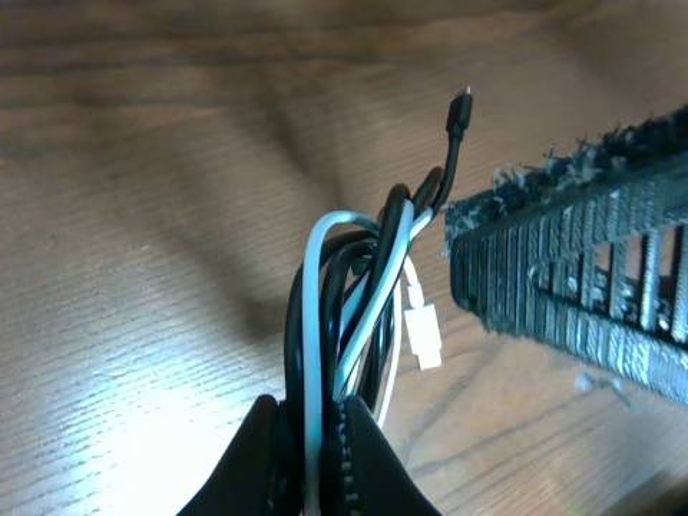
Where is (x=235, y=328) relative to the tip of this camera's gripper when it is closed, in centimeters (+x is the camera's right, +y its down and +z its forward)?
(-4.9, 0.3, 14.3)

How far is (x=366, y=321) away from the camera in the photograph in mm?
91

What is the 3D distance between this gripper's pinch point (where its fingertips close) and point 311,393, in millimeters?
19

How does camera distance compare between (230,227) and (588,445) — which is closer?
(230,227)

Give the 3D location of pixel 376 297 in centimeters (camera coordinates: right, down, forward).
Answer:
(0.6, 0.8, 9.5)

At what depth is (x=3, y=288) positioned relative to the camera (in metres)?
0.19

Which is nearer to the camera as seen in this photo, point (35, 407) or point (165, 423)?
point (35, 407)

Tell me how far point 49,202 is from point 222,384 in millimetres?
120

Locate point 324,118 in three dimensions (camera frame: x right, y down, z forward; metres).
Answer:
(-0.011, -0.075, 0.251)

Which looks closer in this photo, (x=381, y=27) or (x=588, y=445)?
(x=381, y=27)

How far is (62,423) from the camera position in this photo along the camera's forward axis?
8.13 inches

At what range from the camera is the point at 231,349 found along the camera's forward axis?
237 millimetres

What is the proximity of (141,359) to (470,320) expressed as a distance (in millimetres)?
195

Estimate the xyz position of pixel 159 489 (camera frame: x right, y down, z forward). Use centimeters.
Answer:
(-9.3, 11.6, 22.7)

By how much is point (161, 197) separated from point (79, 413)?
0.11 m

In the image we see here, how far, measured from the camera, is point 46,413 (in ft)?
0.67

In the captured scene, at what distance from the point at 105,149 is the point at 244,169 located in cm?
6.5

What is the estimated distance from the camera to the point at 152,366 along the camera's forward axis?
0.22 meters

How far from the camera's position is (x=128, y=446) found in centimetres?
21.9

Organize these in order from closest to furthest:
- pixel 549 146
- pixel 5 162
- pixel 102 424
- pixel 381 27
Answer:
pixel 5 162 → pixel 102 424 → pixel 381 27 → pixel 549 146

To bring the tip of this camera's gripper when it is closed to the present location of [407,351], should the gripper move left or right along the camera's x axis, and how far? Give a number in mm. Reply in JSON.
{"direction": "right", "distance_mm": 45}

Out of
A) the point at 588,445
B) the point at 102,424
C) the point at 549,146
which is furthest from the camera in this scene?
the point at 588,445

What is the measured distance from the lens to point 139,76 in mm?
212

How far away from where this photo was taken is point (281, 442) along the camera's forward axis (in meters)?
0.08

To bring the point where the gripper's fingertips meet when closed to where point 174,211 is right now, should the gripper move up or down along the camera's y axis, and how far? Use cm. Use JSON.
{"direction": "up", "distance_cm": 5.6}

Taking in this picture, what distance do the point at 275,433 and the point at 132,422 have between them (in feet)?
0.57

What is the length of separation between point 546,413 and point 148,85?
0.32 metres
